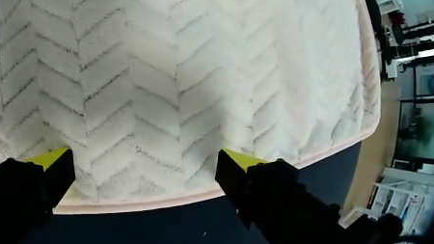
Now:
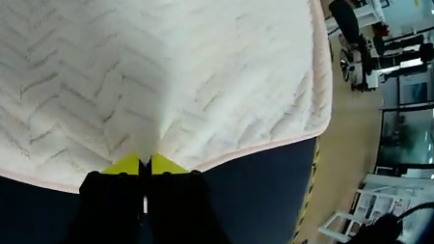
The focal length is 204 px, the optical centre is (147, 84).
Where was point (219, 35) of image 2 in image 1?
[275, 19]
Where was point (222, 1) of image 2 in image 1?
out of view
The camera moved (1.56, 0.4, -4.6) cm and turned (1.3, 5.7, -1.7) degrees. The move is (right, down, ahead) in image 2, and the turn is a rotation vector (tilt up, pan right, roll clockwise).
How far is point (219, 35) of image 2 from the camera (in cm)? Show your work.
Match in image 1: (275, 19)
Lens distortion: too large to triangulate
Depth by eye ~ 18.1 cm
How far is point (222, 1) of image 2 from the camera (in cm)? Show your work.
Match in image 1: out of view, so can't triangulate
Depth by eye ~ 18.6 cm
